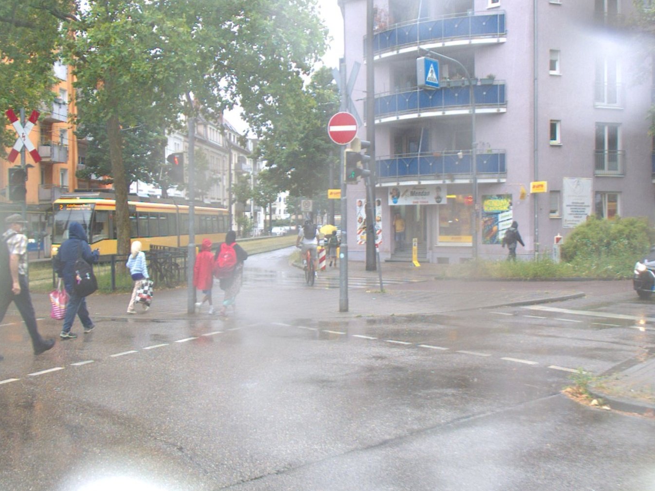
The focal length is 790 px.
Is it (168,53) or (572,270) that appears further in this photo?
(168,53)

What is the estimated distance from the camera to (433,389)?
770 centimetres

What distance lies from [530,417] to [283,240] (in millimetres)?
8252

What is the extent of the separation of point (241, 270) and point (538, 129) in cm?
2073

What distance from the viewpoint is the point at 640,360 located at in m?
7.35

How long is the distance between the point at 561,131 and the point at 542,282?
26674 mm

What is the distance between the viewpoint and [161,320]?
14.7 metres

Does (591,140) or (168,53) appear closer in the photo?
(168,53)

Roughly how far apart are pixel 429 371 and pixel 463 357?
139 centimetres

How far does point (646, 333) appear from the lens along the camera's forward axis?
7354mm

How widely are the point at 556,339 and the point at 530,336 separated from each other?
0.28 metres

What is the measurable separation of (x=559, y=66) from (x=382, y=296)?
18.9 metres

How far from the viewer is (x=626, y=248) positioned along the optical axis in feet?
24.4

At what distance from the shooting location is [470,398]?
751 cm

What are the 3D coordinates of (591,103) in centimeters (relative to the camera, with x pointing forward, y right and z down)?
(3321, 1102, -568)

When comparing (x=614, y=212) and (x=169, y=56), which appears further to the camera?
(x=169, y=56)

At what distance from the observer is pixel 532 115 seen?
32.1m

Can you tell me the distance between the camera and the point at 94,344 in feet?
35.6

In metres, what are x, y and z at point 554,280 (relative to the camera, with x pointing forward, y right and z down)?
(7.58, 2.16, 0.32)

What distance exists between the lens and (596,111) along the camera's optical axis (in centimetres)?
3337

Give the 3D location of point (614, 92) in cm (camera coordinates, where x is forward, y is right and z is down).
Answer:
(3349, 1206, -612)

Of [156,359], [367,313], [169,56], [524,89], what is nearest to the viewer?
[156,359]

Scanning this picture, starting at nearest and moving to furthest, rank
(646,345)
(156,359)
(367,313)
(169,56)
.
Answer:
(646,345)
(156,359)
(367,313)
(169,56)
